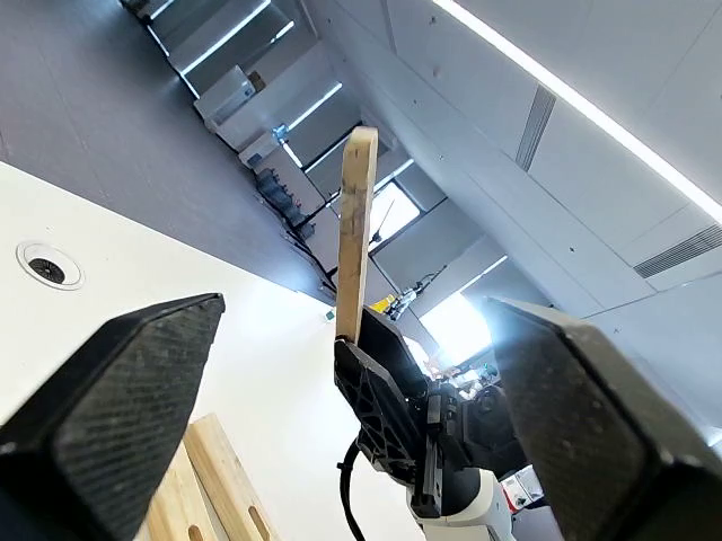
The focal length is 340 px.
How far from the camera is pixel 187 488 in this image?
265 millimetres

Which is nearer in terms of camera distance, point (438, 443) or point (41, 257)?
point (438, 443)

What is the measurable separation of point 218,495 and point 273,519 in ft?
0.276

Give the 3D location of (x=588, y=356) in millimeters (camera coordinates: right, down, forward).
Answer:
(39, 12, 58)

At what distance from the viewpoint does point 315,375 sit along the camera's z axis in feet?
2.289

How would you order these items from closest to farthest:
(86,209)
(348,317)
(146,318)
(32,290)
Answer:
1. (146,318)
2. (348,317)
3. (32,290)
4. (86,209)

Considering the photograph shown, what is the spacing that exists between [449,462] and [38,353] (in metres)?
0.306

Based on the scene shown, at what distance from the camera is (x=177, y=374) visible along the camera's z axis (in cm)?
7.2

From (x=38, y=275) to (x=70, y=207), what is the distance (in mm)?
138

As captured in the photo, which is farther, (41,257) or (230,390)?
(230,390)

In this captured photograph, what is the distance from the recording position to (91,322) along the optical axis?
317 mm

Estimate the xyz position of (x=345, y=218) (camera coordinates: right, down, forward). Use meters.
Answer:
(-0.006, -0.028, 0.134)

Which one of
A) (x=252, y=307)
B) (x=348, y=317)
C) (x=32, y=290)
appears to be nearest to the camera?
(x=348, y=317)

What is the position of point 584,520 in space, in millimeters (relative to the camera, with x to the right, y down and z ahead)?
(35, 37, 54)

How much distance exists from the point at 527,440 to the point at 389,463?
0.435 ft

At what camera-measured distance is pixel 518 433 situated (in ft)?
0.253

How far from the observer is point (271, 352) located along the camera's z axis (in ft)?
1.959

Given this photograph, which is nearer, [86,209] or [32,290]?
[32,290]

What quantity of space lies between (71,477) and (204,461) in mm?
311

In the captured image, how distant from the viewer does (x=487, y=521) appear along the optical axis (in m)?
0.226

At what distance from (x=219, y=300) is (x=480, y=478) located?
22.9 cm

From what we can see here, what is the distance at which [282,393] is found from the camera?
53.6 centimetres

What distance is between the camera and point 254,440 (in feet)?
1.332
